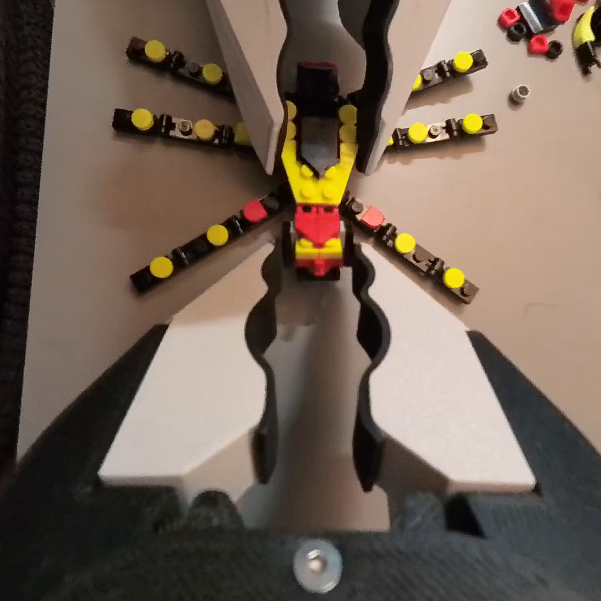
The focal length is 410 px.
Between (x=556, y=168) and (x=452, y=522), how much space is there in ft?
0.577

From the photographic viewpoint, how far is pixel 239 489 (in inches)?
3.03

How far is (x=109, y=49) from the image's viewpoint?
17.0 cm

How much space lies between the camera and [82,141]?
16.6cm

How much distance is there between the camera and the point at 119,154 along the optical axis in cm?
16.7

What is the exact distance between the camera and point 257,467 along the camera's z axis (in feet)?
0.247

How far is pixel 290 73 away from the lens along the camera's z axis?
0.175m

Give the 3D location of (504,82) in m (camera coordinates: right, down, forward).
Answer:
(0.095, -0.103, 0.182)

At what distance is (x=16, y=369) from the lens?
0.168 metres

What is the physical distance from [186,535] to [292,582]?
15mm

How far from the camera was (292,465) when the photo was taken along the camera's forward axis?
0.161 m

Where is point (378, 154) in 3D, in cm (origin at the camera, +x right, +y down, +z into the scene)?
(3.0, -5.6, 15.2)

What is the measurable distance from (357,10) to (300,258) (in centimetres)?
9.7

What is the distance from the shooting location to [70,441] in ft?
0.235

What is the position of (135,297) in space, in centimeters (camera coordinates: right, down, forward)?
(-6.3, -0.2, 16.2)
